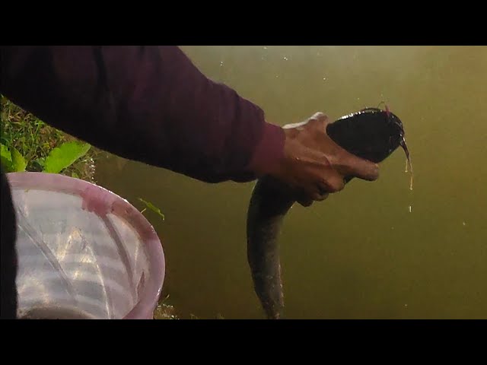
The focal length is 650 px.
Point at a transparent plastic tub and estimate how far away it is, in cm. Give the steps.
Location: (83, 252)
Edges: (7, 176), (153, 311)
Span in pixels = √((153 − 7)² + (311 − 176)²) = 199 px
Physical span ≈ 32.6 cm
Depth = focal length × physical span / span in pixels = 650 × 32.6 / 199 = 106.5 cm
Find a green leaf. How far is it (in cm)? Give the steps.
Location: (65, 156)
Edges: (43, 170), (88, 144)
Span in pixels = √((88 − 43)² + (170 − 144)²) = 52 px
Physical span ≈ 10.1 cm
Depth = focal length × physical span / span in pixels = 650 × 10.1 / 52 = 126.2 cm
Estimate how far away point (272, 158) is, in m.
0.864
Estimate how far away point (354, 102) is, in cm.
168.5
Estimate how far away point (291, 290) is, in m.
1.658
